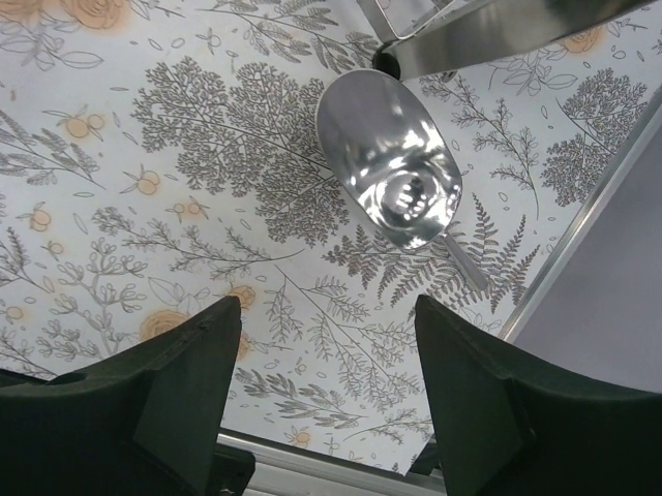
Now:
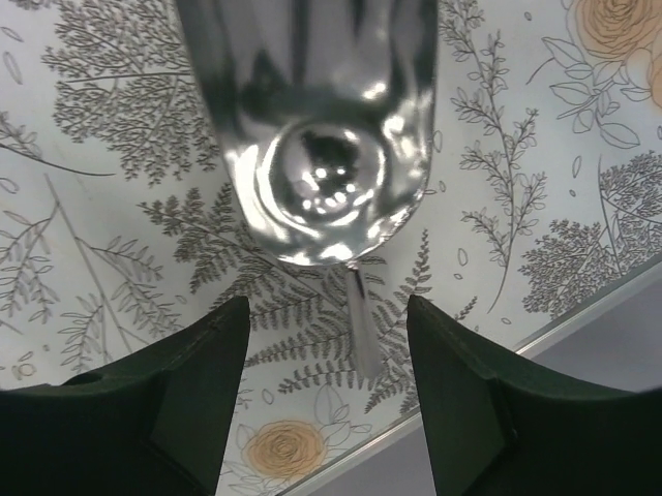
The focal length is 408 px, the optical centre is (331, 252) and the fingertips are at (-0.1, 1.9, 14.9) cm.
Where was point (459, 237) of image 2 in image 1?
[495, 187]
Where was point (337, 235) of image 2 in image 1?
[427, 223]
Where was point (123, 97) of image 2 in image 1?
[294, 211]
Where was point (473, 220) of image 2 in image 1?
[498, 174]
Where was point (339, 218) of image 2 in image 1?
[425, 214]
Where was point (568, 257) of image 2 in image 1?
[570, 163]
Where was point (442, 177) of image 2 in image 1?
[467, 161]
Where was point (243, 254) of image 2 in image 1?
[382, 256]
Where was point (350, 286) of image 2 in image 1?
[447, 244]
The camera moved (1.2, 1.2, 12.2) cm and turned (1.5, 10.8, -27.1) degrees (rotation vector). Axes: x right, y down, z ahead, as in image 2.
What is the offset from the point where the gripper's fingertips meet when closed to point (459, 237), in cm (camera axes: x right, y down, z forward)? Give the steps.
Match in image 1: (495, 187)
Lens distortion: small
Without the rotation = (495, 187) rotated by (-1.5, -10.8, 27.1) degrees = (422, 261)
Parallax in x = 422 - 459 = -37 px
Pixels from centre = 422 - 331 = 91 px
Depth = (focal length * move right - pixels from centre * move ahead) / parallax = (408 * 1.2 - 91 * 12.2) / (-37) = (489.6 - 1110.2) / (-37) = -620.6 / (-37) = 16.8 cm
Right of the camera = (x - centre x) * depth / focal length = (459 - 331) * 16.8 / 408 = 5.3 cm
Down from the camera = (y - centre y) * depth / focal length = (237 - 252) * 16.8 / 408 = -0.6 cm
From the fingertips = (right, down, depth) - fingertips = (5.3, -0.6, 16.8) - (-0.1, 1.9, 14.9) = (5.4, -2.5, 1.9) cm
Between the fingers? no
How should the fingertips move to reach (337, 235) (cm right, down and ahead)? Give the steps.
Match in image 1: (427, 223)
Lens distortion: small
Without the rotation = (427, 223) rotated by (-1.5, -10.8, 27.1) degrees = (351, 262)
Parallax in y = 262 - 235 = 27 px
Pixels from centre = 262 - 252 = 10 px
Depth = (focal length * move down - pixels from centre * move ahead) / parallax = (408 * 1.2 - 10 * 12.2) / 27 = (489.6 - 122) / 27 = 367.6 / 27 = 13.6 cm
Right of the camera = (x - centre x) * depth / focal length = (337 - 331) * 13.6 / 408 = 0.2 cm
Down from the camera = (y - centre y) * depth / focal length = (235 - 252) * 13.6 / 408 = -0.6 cm
From the fingertips = (right, down, depth) - fingertips = (0.2, -0.6, 13.6) - (-0.1, 1.9, 14.9) = (0.3, -2.5, -1.3) cm
Between the fingers? no
